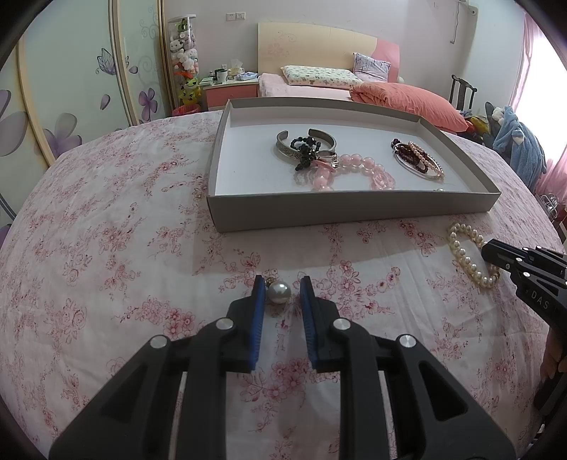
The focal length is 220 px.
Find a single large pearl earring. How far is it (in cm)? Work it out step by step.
Pixel: (279, 291)
Endpoints: (278, 304), (279, 281)
Size in pixels = √((279 - 278)² + (304 - 281)²) = 23 px
True size ≈ 1.3 cm
Depth = focal length × true size / size in pixels = 220 × 1.3 / 23 = 12.4 cm
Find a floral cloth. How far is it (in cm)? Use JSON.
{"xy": [106, 247], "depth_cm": 13.8}
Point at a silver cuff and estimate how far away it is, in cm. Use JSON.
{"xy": [282, 147], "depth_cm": 21.6}
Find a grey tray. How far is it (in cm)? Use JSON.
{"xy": [354, 209], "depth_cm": 14.9}
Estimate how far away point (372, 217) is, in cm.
16.0
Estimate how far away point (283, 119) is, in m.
0.28
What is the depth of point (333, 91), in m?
1.41
